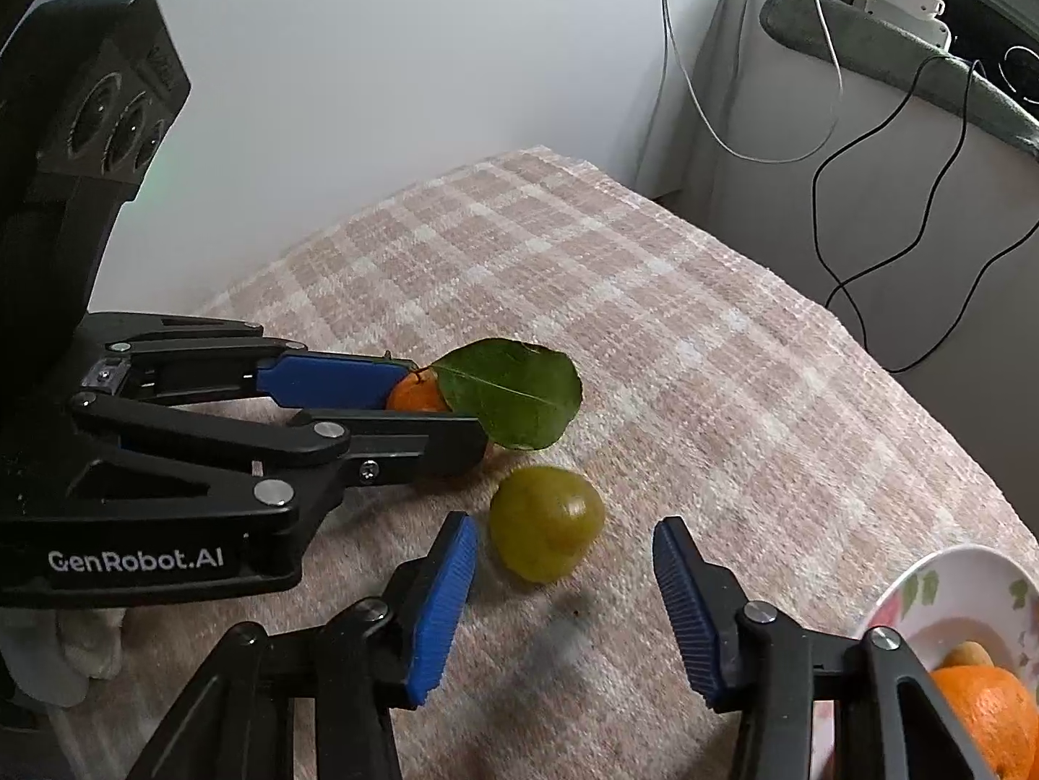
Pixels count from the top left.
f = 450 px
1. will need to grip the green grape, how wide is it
about 1.2 inches
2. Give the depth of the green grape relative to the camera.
about 4.5 inches
